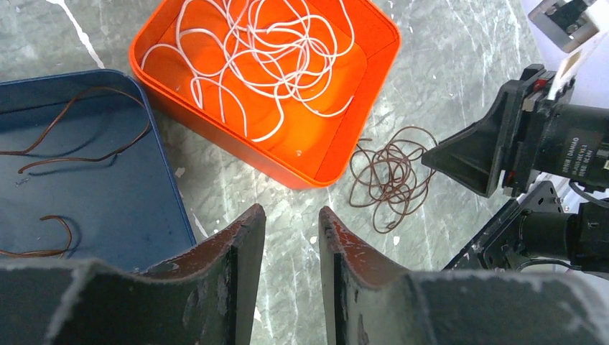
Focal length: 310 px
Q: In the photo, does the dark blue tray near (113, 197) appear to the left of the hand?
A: Yep
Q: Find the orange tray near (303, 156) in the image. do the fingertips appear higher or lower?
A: Lower
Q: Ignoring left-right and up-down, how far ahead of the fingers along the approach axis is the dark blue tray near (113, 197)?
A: 5.5 centimetres
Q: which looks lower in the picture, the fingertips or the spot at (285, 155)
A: The fingertips
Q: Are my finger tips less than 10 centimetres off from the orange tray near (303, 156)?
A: Nope
